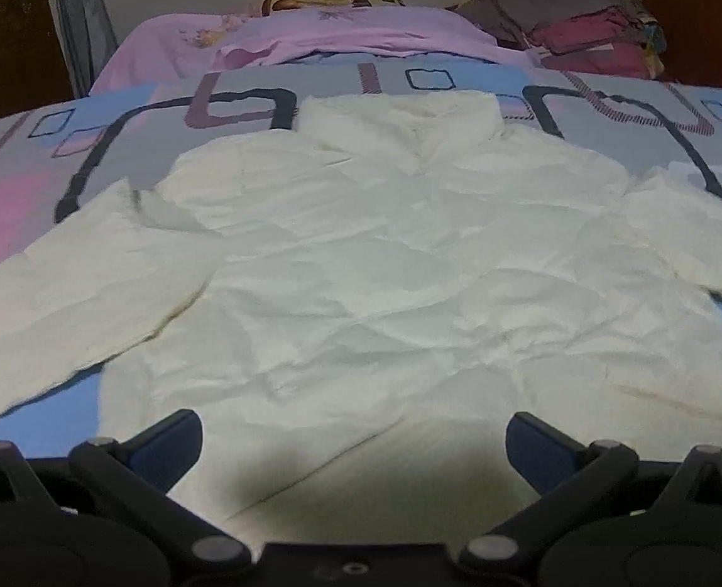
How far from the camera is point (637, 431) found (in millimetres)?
254

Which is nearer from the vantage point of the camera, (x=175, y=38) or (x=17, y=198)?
(x=17, y=198)

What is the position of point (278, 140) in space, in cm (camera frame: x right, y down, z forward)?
(-8.2, -15.1, 44.2)

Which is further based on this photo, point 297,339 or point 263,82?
point 263,82

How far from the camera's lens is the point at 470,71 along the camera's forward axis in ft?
2.076

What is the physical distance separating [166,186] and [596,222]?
16.02 inches

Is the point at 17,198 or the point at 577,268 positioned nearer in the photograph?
the point at 577,268

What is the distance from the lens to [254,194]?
1.332ft

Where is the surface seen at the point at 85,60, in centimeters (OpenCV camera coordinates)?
(-111.3, -95.3, 149.0)

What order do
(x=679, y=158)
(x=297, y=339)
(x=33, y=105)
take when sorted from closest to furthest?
(x=297, y=339) < (x=679, y=158) < (x=33, y=105)

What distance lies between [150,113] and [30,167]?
181 millimetres

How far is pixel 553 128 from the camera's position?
1.758ft

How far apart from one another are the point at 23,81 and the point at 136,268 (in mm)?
2047

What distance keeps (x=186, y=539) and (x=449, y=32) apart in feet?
3.062

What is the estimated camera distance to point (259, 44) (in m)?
0.732

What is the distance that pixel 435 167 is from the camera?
443 mm

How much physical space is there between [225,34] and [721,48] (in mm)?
1506

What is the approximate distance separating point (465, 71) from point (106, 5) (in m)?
1.692

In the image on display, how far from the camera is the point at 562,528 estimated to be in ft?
0.213

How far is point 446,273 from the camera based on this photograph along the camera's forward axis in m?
0.362

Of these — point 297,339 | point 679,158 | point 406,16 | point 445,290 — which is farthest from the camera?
point 406,16

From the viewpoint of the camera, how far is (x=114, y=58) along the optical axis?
101.7 cm

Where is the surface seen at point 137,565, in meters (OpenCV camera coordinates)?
(-0.031, 0.037, 0.051)
